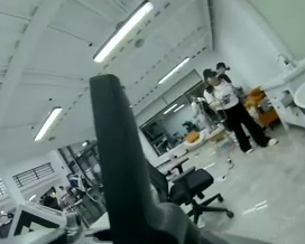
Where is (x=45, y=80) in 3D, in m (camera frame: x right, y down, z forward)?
(-1.755, -0.752, 2.483)

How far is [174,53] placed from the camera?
4488 millimetres

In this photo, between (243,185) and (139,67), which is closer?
(243,185)

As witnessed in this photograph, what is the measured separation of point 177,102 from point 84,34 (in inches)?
118.85

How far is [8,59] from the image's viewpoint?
169.4cm

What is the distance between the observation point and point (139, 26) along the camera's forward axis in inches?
114.81

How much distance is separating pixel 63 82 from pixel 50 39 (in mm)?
1032

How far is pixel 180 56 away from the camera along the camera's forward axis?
176.11 inches

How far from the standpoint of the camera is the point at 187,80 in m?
4.66

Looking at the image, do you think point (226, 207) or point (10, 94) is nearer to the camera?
point (226, 207)

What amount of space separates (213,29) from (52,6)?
3944mm

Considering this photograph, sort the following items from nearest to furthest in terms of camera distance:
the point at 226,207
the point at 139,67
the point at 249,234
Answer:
1. the point at 249,234
2. the point at 226,207
3. the point at 139,67

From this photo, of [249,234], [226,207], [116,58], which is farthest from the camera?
[116,58]

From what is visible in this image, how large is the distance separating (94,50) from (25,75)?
1.21 m

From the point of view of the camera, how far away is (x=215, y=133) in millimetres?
3527

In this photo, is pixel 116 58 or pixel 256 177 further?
pixel 116 58

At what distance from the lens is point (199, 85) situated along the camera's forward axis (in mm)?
4612

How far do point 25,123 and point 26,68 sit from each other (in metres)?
1.54

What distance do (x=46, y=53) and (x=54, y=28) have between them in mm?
407

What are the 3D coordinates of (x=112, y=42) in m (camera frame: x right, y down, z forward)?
(-0.548, -1.173, 2.328)

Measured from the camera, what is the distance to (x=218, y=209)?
145.3 centimetres

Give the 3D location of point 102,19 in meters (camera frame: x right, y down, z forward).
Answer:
(-0.682, -1.515, 2.250)

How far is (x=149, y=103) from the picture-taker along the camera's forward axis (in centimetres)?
488.7
